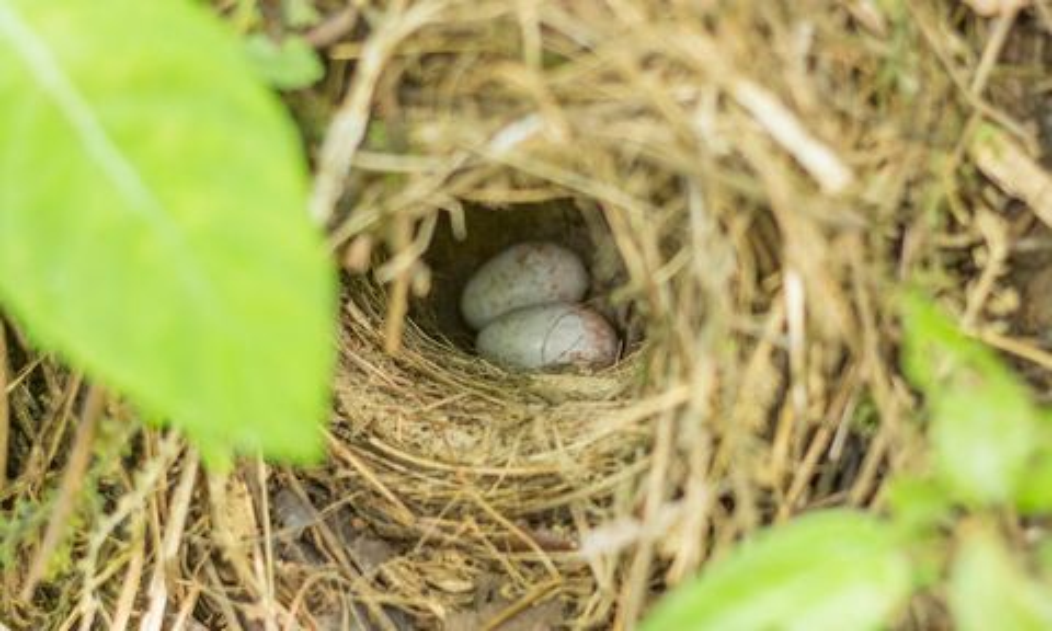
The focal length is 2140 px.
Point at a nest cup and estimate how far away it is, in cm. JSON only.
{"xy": [489, 415], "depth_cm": 27.6}
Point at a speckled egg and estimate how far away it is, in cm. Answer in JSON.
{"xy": [549, 338], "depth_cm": 30.6}
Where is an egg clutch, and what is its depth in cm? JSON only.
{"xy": [535, 310], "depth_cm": 31.2}
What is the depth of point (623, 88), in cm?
21.3
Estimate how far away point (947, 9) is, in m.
0.219
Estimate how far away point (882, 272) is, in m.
0.215
